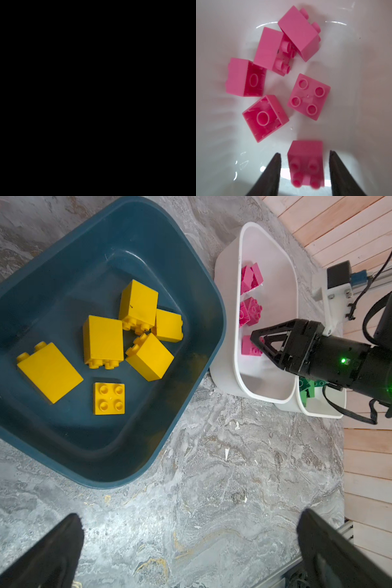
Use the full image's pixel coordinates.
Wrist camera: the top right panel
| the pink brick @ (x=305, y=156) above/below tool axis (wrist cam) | up by 1.0 centimetres |
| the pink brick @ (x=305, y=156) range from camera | 8.5 centimetres |
